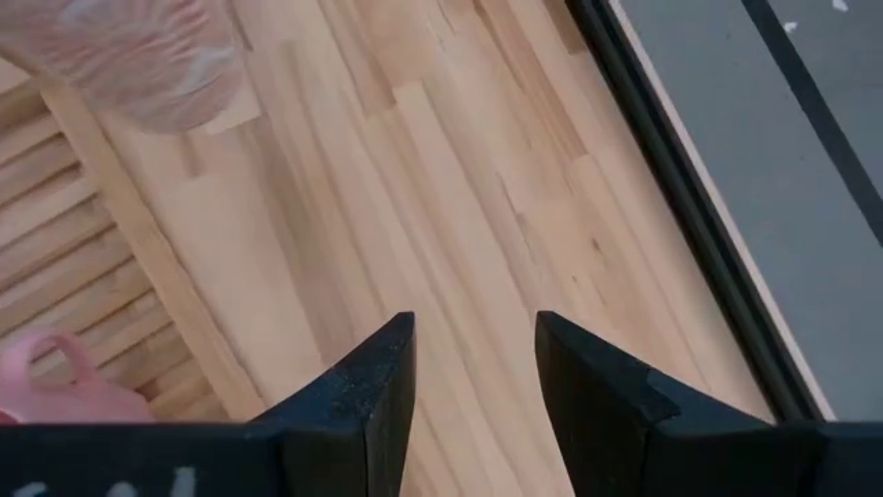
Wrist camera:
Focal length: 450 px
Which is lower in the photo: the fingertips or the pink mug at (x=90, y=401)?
The pink mug at (x=90, y=401)
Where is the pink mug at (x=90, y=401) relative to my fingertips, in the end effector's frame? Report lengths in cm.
Left 21 centimeters / down 11 centimeters / forward 11 centimeters
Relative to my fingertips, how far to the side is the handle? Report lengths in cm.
Left 22 centimeters
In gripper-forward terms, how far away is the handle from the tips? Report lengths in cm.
Roughly 10 centimeters
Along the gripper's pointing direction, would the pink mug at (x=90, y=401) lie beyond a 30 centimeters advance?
No
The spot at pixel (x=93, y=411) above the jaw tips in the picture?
No
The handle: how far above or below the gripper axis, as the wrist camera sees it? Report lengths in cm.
Down 7 centimeters
